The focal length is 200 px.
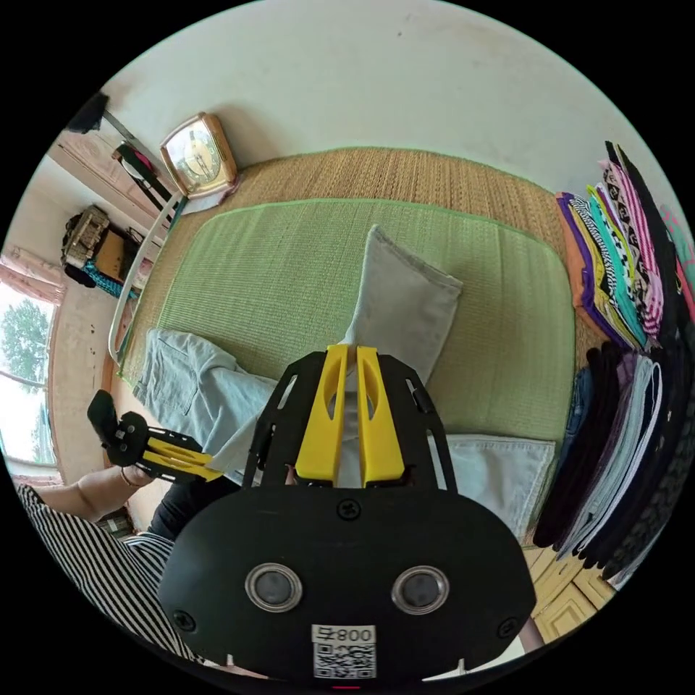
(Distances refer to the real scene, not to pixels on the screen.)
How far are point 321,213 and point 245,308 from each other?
0.267 meters

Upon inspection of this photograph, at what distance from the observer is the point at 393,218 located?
0.355 m

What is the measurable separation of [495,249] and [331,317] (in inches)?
13.67

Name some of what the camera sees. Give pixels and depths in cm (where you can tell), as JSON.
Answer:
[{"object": "mat", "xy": [289, 260], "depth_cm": 38.8}, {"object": "framed clock", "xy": [197, 156]}]

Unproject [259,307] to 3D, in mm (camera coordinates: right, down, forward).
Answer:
(-177, -94, 386)

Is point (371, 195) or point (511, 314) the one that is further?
point (371, 195)

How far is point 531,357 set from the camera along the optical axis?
10.41 inches

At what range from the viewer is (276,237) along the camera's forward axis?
0.408 meters

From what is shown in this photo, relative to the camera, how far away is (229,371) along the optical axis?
1.179ft

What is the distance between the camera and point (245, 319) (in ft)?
1.277

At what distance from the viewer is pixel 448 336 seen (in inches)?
11.88

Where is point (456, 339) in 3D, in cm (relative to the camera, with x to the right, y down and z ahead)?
(17.5, -2.2, 29.8)

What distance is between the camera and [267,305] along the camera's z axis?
0.382 metres

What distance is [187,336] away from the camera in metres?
0.402

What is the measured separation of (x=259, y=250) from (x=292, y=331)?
23.0 centimetres

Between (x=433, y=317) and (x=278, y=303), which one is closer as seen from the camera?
(x=433, y=317)

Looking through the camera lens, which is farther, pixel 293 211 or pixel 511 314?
pixel 293 211

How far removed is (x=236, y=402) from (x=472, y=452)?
0.417 metres
